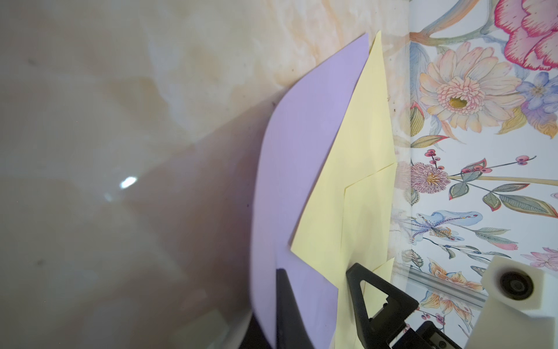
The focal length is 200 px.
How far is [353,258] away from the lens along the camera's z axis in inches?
7.49

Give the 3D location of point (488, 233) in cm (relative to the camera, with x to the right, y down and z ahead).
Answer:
(48.2, 13.5, 44.3)

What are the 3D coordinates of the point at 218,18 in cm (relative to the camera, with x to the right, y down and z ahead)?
(-1.8, -4.5, 6.2)

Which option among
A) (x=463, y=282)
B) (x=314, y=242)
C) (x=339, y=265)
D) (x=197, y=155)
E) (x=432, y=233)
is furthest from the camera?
(x=463, y=282)

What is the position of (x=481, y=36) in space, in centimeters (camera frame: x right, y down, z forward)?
(26.0, -15.9, 24.7)

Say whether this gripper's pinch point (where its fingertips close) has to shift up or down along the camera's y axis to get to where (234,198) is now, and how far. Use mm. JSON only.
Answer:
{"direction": "up", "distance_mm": 40}

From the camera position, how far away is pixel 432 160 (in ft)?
1.30

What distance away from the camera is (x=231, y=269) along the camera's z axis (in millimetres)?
78

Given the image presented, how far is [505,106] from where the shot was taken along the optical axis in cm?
28.0

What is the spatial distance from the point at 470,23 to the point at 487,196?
12.39 inches

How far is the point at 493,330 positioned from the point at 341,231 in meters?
0.13

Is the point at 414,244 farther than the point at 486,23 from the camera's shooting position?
Yes

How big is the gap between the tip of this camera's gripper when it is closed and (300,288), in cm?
2.9

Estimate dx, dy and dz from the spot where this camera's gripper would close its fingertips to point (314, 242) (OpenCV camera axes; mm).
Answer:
(24, -7, 29)

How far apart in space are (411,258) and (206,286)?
31.88 inches

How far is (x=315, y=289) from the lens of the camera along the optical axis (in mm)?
132

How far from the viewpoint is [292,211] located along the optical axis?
0.10 m

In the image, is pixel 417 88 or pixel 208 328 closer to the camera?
pixel 208 328

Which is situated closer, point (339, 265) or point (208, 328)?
point (208, 328)

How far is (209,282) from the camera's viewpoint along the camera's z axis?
7.1 cm

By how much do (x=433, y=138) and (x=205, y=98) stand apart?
0.44 meters

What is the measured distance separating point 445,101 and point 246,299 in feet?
1.31

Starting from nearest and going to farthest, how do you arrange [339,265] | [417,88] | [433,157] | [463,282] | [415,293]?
[339,265] < [417,88] < [433,157] < [463,282] < [415,293]

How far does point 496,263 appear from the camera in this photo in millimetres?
150

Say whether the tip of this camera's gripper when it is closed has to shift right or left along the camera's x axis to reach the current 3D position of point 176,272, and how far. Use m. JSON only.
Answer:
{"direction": "left", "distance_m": 0.031}

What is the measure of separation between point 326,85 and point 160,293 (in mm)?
119

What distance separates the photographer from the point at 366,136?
0.18 metres
